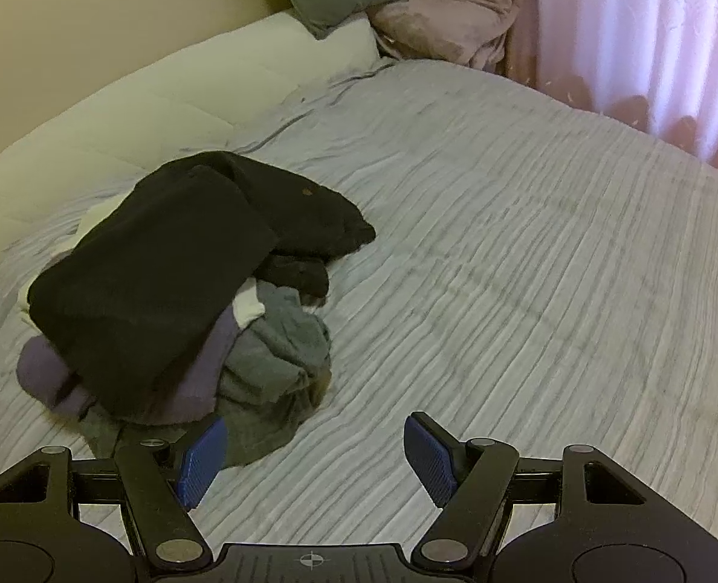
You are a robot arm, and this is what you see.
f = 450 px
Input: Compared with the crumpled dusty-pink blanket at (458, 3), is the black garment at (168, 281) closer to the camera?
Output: Yes.
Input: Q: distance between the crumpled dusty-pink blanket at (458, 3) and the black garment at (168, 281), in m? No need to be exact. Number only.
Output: 1.37
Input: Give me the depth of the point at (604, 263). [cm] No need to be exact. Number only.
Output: 62
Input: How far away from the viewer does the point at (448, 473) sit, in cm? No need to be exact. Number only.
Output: 9
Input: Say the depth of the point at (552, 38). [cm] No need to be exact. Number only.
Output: 130
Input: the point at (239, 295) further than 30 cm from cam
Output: Yes.
